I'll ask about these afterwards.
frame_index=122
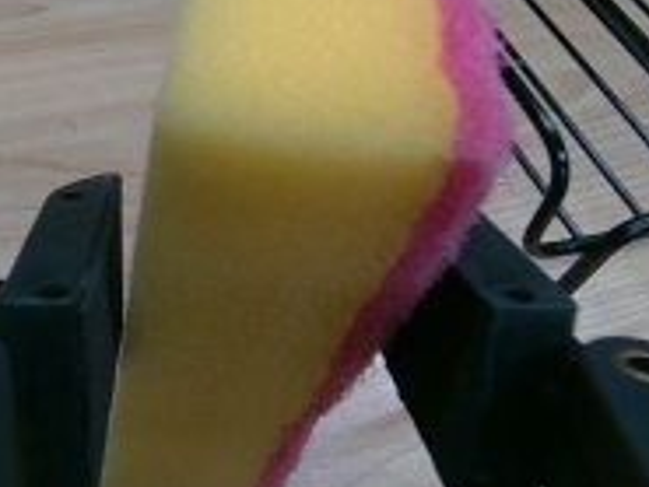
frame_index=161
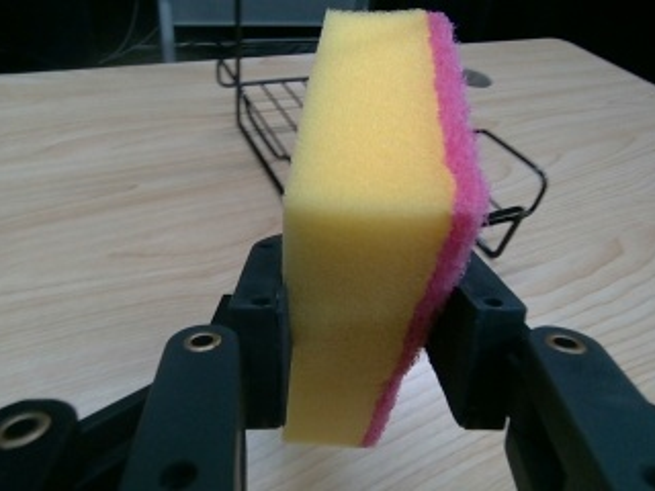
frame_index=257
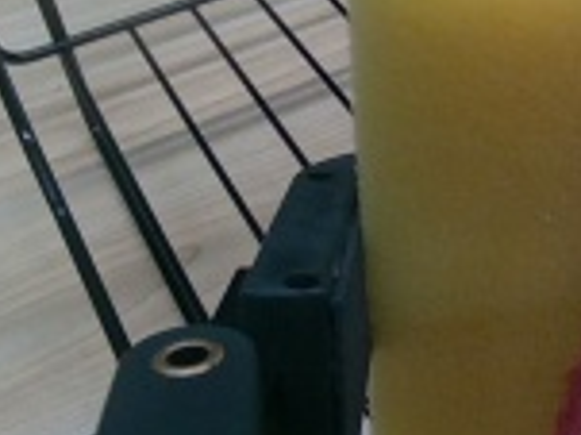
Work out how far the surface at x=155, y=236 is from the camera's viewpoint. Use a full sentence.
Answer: The surface at x=155, y=236 lies at roughly 22.6 centimetres from the camera.
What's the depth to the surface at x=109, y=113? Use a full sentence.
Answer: In camera coordinates, the surface at x=109, y=113 has a depth of 26.2 centimetres.
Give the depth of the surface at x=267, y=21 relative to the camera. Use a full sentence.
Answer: Relative to the camera, the surface at x=267, y=21 sits at a depth of 28.4 centimetres.
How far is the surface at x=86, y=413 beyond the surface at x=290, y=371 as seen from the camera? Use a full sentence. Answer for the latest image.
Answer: Measured from the camera, the surface at x=86, y=413 sits behind the surface at x=290, y=371 by 12.4 centimetres.
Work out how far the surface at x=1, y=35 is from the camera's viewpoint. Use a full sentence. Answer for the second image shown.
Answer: Relative to the camera, the surface at x=1, y=35 sits at a depth of 146.0 centimetres.
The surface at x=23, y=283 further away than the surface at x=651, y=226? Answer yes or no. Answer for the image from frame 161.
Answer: no
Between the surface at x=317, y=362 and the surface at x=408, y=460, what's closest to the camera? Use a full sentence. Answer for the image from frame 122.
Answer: Comparing the surface at x=317, y=362 and the surface at x=408, y=460, the smaller distance from the camera belongs to the surface at x=317, y=362.
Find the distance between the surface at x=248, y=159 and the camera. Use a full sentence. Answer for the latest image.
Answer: The range from the camera to the surface at x=248, y=159 is 24.4 centimetres.
